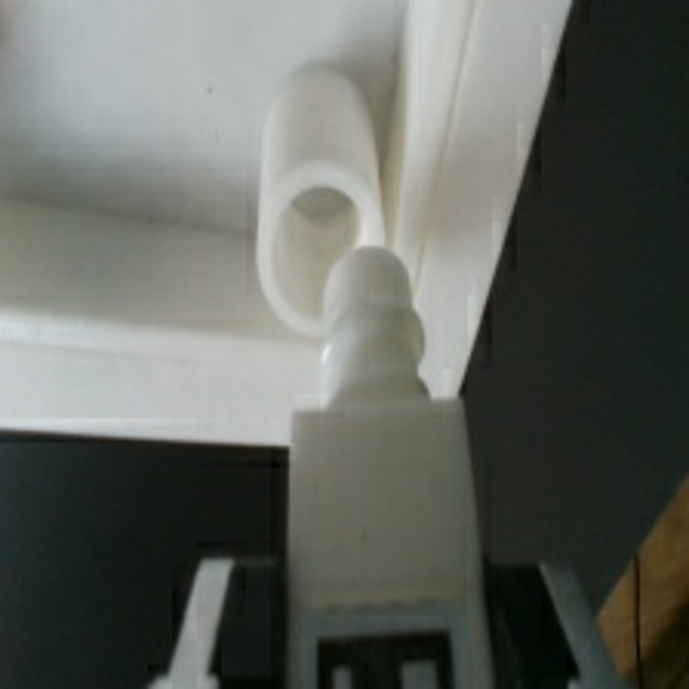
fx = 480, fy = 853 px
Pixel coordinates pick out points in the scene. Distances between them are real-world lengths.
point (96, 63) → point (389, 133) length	7.7 centimetres
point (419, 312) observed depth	13.5 centimetres
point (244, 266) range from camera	14.5 centimetres
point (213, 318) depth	13.4 centimetres
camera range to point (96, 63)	12.4 centimetres
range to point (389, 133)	13.8 centimetres
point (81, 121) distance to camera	13.0 centimetres
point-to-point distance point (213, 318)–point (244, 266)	1.5 centimetres
